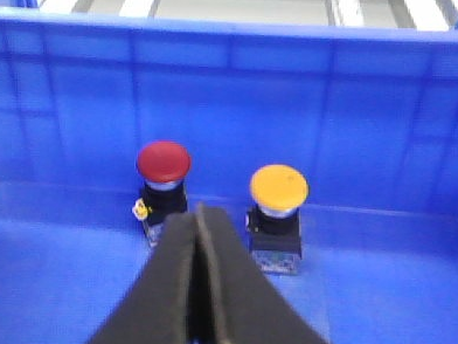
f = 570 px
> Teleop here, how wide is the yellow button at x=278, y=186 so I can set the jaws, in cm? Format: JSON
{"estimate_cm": 3.7}
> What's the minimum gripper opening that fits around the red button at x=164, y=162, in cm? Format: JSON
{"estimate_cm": 3.8}
